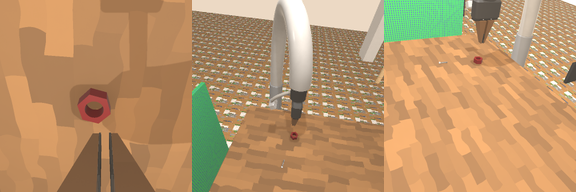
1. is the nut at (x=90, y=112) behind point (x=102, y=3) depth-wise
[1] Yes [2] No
1
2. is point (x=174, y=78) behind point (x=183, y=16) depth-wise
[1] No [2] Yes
2
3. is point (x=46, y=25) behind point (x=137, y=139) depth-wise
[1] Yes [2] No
2
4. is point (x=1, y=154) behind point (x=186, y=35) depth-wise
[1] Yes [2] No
1
